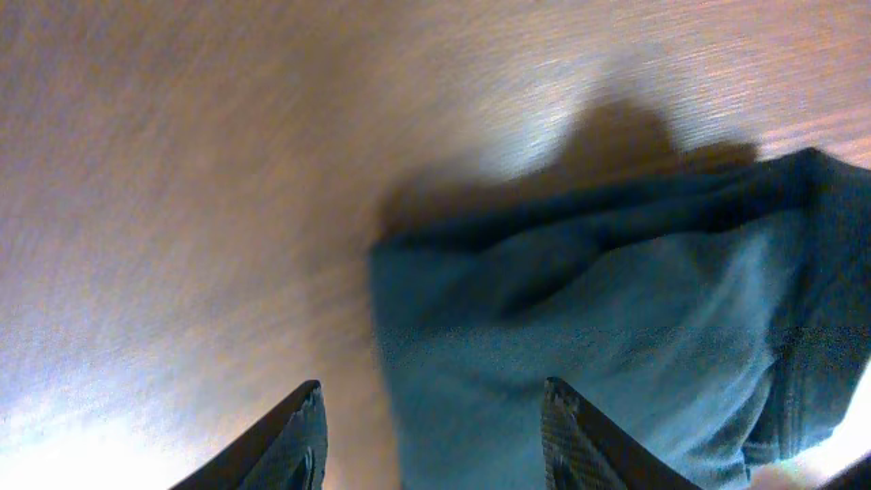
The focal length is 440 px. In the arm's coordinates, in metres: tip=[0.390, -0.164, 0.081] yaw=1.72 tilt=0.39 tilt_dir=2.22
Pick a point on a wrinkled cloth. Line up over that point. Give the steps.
Wrinkled cloth: at (670, 290)
Spot straight below the gripper: (358, 272)
Error right in the image: about 0.119 m
Error up in the image: about -0.007 m
Image right, in the arm's axes = (cos(yaw), sin(yaw)) = (cos(1.72), sin(1.72)) = (-0.149, 0.989)
Image up, in the arm's axes = (-sin(yaw), cos(yaw)) = (-0.989, -0.149)
Move = error right * image right + error up * image up = 0.119 * (-0.149, 0.989) + (-0.007) * (-0.989, -0.149) = (-0.011, 0.119) m
Goal = tip + move = (0.390, -0.164) + (-0.011, 0.119) = (0.379, -0.045) m
Length of the move = sqrt((-0.011)^2 + 0.119^2) = 0.120 m
Already lined up (within 0.02 m)? 0.120 >= 0.02, so no
